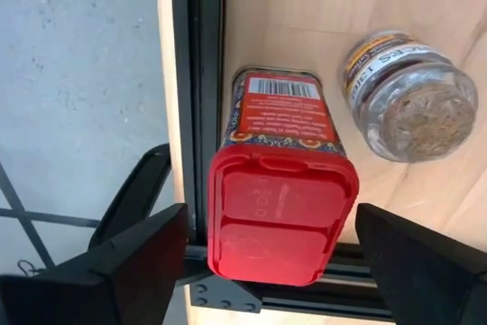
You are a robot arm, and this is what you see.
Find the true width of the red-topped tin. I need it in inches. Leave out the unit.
1.7
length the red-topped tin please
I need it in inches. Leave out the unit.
3.7
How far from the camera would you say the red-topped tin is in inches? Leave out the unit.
3.3
